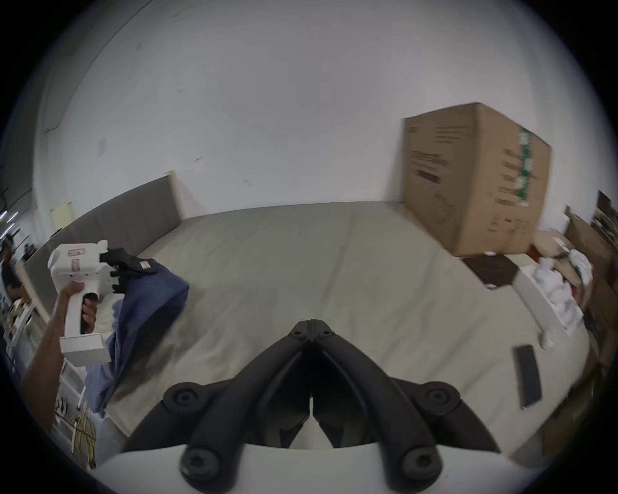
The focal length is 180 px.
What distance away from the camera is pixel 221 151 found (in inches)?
37.60

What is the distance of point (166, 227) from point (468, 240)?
1581mm

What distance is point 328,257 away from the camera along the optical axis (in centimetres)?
57.7

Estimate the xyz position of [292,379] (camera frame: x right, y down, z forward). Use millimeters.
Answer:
(-7, 60, 68)

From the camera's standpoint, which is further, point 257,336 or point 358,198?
point 358,198

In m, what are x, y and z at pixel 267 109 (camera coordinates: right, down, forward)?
(-0.229, -0.771, 0.818)

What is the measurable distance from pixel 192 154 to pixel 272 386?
1366 mm

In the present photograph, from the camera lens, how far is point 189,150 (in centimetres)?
94.9

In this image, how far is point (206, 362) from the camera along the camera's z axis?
28.4 centimetres

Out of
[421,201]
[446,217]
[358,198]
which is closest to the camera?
[446,217]

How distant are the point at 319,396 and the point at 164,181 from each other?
1413 mm

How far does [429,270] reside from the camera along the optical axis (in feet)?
1.524

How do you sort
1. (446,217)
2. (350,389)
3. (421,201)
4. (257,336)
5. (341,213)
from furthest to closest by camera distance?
1. (341,213)
2. (421,201)
3. (446,217)
4. (257,336)
5. (350,389)

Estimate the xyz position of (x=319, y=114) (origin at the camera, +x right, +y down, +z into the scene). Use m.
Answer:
(0.057, -0.717, 0.819)

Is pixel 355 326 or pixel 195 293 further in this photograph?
pixel 195 293

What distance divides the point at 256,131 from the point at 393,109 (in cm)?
78.4

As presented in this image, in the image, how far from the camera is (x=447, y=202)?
1.730ft

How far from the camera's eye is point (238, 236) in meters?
0.780

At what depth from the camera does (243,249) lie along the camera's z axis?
0.664m

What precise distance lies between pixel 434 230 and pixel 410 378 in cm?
60.2

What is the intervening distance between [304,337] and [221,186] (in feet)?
4.022

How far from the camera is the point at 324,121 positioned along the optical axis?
0.835 metres

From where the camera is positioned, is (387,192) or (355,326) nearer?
(355,326)
